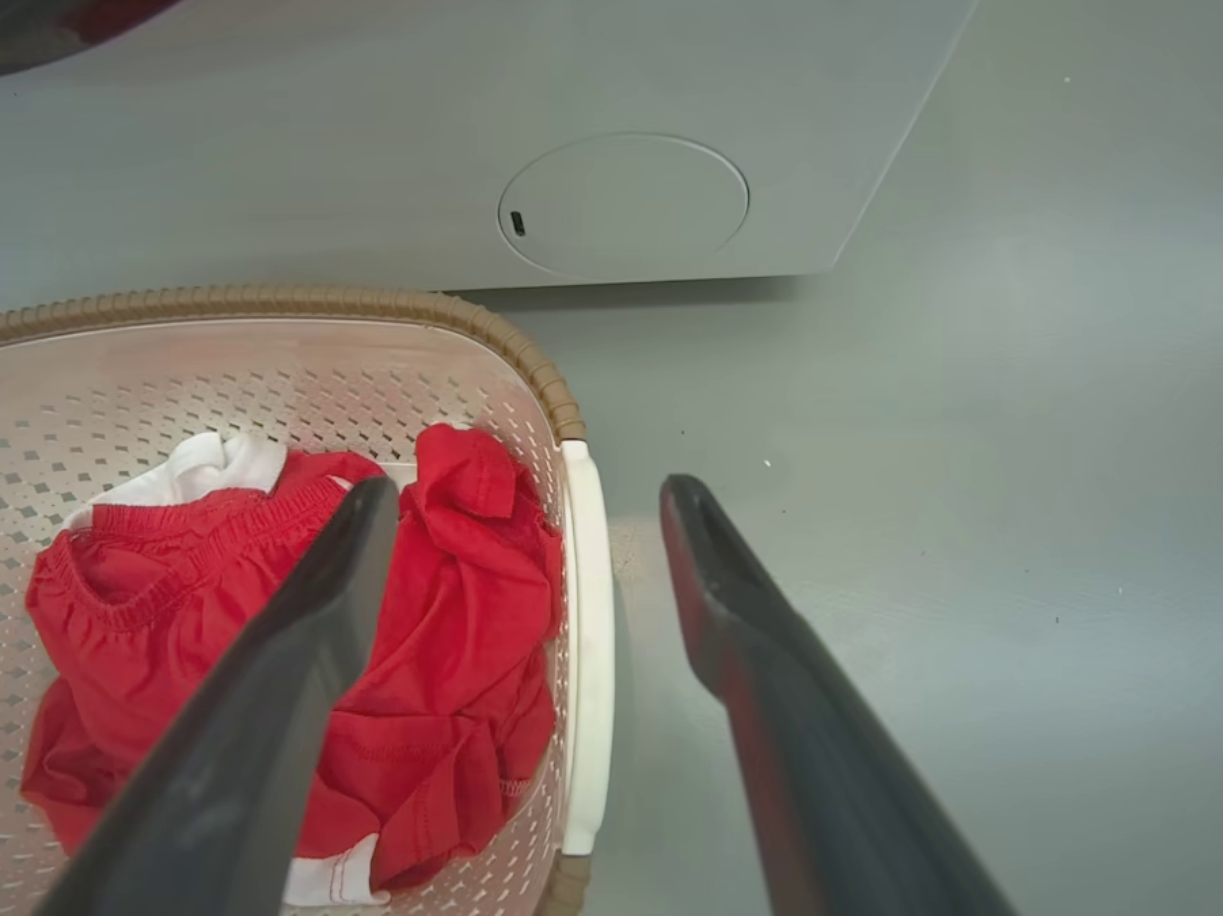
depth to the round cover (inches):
11
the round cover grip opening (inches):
4
